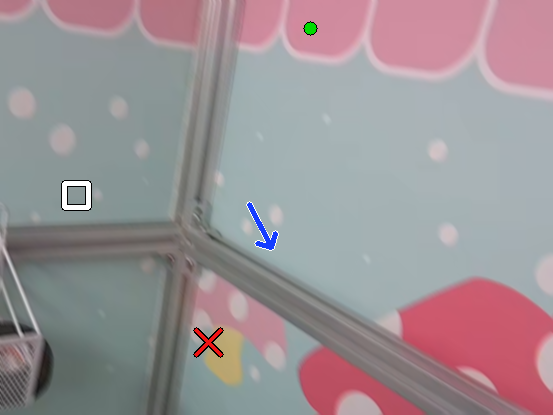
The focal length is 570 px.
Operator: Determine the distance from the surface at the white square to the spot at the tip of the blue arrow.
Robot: Around 0.222 m
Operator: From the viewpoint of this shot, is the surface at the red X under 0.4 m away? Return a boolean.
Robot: False
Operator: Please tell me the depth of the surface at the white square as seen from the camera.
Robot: Around 0.608 m
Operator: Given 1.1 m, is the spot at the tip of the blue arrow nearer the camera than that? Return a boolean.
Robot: True
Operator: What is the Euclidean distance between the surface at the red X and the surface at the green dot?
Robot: Around 0.358 m
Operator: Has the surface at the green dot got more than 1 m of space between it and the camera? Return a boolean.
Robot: False
